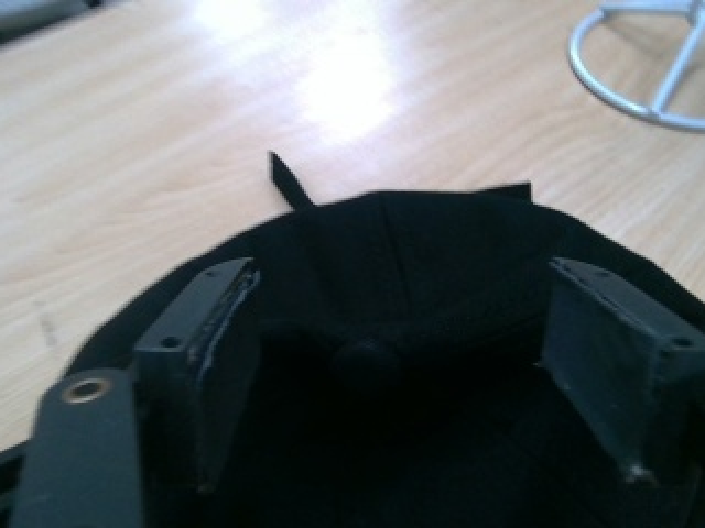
What's the range from the camera to the cap at <415, 245>? I need it in cm. Number only. Answer: 19.0
Find which of point <239, 144> and point <157, 372> lies farther from the camera. Answer: point <239, 144>
point <358, 91> or point <38, 227> nearer to camera Answer: point <38, 227>
In this picture, how far from the camera is point <331, 93>? I need it in cm. Number only. Answer: 30.7
Camera-to-point <631, 75> range? I need it in cm. Number only. Answer: 29.3
